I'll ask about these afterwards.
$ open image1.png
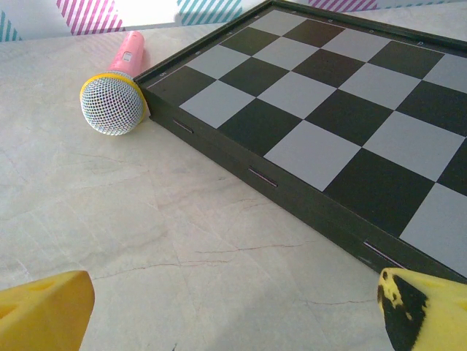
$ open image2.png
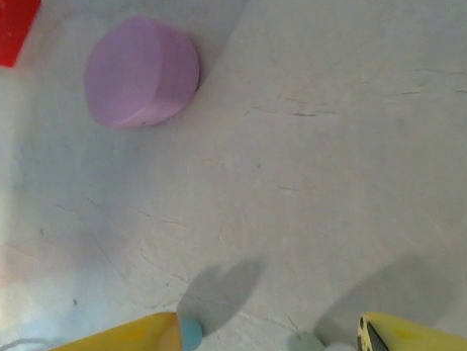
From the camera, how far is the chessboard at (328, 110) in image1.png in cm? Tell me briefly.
Around 18.6 centimetres.
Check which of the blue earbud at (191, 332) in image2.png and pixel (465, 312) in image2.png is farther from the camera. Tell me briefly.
the blue earbud at (191, 332) in image2.png
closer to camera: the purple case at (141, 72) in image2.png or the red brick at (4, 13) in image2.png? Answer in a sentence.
The purple case is the nearer one.
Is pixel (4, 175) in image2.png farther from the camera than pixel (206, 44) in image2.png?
yep
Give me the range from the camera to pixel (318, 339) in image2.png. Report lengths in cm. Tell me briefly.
About 14.0 centimetres from the camera.
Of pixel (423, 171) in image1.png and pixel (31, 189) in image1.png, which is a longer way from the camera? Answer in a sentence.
Pixel (31, 189) in image1.png is deeper.
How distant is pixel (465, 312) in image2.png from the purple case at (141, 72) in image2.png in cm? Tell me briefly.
14.0 centimetres
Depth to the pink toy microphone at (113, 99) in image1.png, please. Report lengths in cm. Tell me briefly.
22.6 centimetres, roughly.
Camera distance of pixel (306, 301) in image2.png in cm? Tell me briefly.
About 14.3 centimetres from the camera.
